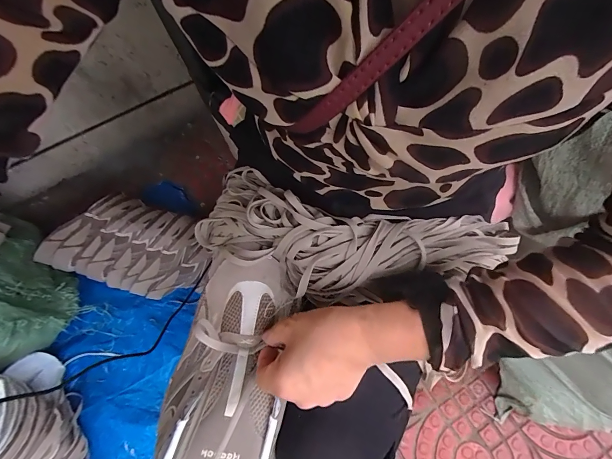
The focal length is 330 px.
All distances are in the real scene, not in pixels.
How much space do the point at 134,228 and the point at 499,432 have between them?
3.083ft

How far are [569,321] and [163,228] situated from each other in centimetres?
74.9

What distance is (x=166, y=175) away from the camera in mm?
1007

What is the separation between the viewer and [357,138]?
0.196 metres

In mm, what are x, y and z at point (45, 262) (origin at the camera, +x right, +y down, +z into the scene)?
(-628, 80, 795)

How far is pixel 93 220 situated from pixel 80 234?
0.048 meters

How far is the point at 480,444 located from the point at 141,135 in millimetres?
1157

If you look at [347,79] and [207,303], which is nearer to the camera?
[347,79]

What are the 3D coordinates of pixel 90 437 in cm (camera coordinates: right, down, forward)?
(-48.5, 46.7, 74.0)

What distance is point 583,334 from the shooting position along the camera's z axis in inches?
8.01

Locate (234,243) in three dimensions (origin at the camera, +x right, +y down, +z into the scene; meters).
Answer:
(-0.080, 0.015, 0.370)

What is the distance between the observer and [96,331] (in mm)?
830

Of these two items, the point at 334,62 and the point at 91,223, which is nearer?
the point at 334,62

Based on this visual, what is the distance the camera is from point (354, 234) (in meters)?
0.307

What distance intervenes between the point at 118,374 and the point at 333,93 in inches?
35.05

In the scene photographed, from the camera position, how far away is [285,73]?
0.176m

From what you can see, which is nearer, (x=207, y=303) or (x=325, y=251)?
(x=325, y=251)

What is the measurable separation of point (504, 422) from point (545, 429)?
89 mm

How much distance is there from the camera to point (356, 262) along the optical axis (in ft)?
0.996

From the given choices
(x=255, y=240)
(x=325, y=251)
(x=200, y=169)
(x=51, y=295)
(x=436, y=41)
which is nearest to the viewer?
(x=436, y=41)

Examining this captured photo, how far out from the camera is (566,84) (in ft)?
0.471

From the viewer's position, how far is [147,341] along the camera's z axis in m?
0.828

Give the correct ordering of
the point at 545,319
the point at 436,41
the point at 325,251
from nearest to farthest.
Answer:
the point at 436,41 → the point at 545,319 → the point at 325,251
